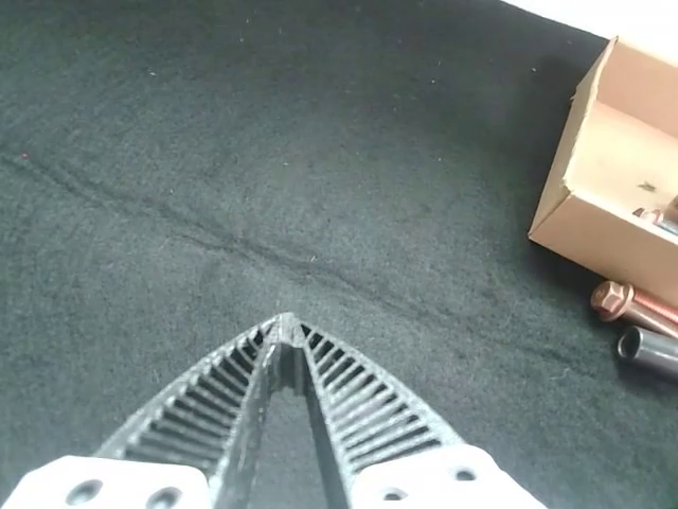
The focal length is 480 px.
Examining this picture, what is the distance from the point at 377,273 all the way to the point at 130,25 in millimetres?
188

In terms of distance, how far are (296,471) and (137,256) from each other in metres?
0.098

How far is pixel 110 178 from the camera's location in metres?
0.203

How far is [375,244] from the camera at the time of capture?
0.207 metres

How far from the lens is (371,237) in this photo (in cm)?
20.9

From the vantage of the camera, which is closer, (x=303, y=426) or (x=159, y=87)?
(x=303, y=426)

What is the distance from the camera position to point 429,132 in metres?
0.253

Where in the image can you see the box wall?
[605, 239]

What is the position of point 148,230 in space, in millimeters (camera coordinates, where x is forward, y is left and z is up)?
(191, 71, 6)

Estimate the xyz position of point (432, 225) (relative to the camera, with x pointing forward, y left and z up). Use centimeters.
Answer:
(22.0, -4.8, 1.0)

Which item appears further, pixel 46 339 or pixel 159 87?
pixel 159 87

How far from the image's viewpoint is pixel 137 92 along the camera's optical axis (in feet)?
0.759

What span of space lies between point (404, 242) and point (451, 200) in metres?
0.038

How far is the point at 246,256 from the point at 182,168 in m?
0.052

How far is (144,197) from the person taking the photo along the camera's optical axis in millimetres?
199

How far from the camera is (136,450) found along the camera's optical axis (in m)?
0.081

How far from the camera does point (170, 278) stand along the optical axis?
183mm

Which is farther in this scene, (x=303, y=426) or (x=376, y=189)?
(x=376, y=189)
